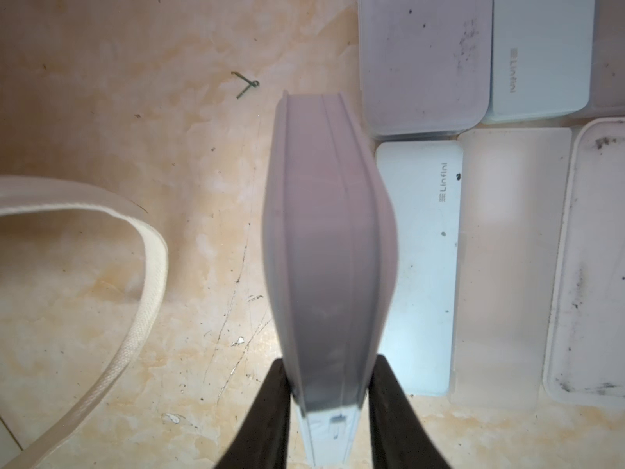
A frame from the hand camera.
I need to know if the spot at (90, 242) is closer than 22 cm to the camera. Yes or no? no
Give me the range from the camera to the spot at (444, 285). 20.3 cm
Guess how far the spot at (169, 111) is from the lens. 24.5 cm
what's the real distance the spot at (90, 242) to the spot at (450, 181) 33.9 cm
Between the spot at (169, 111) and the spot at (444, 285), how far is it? 27.7 cm
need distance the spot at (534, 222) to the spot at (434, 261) 7.6 cm
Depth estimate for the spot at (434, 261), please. 20.1 cm
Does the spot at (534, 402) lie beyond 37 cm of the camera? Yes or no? no
